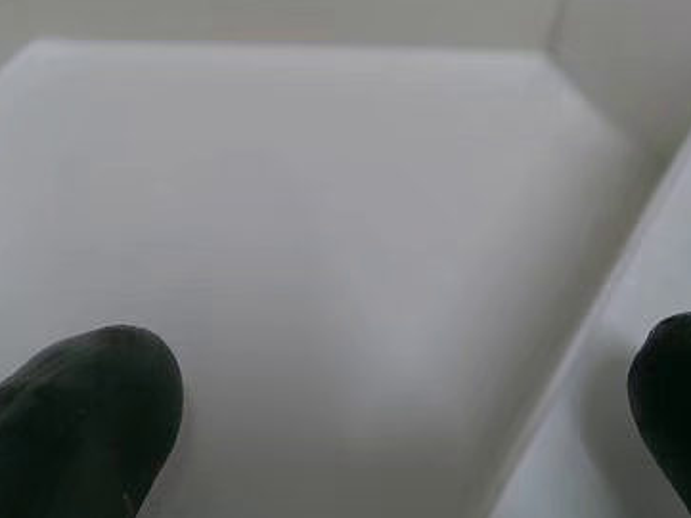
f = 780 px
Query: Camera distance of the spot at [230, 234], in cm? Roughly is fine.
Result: 14 centimeters
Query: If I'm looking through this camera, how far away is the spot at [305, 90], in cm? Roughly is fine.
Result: 17 centimeters
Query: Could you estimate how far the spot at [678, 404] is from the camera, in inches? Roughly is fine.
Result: 4 inches
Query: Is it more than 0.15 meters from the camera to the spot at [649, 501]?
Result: no
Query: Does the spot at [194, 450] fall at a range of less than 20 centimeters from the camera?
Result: yes
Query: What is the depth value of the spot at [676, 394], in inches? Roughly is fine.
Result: 4 inches
